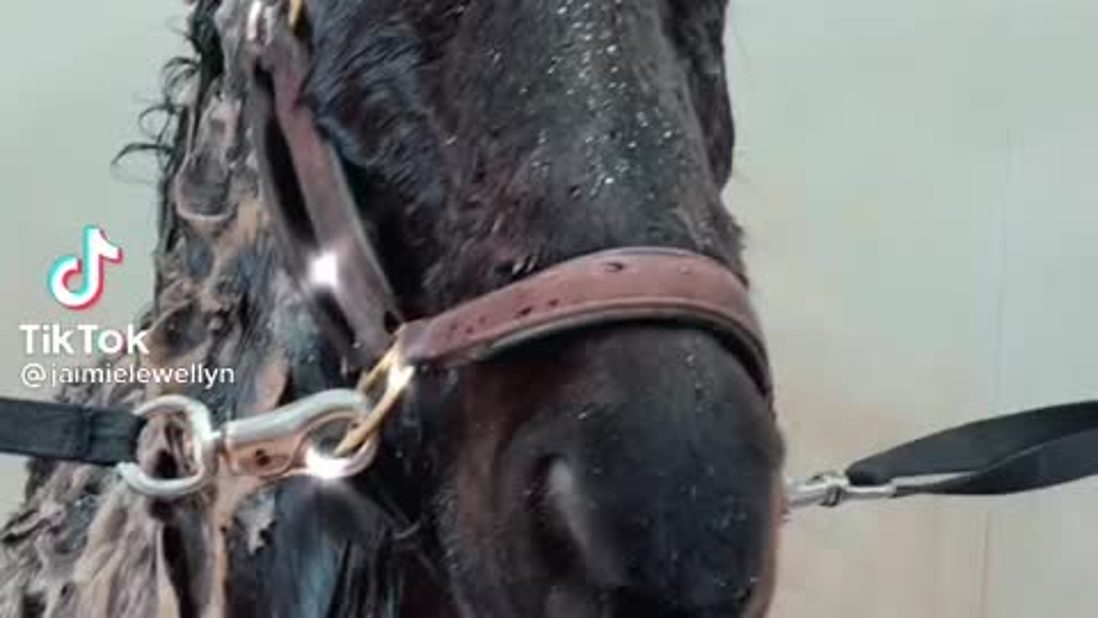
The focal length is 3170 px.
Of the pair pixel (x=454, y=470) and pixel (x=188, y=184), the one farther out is pixel (x=188, y=184).
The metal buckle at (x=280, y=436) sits 4.1 feet from the camera.
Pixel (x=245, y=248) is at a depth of 4.5 feet.
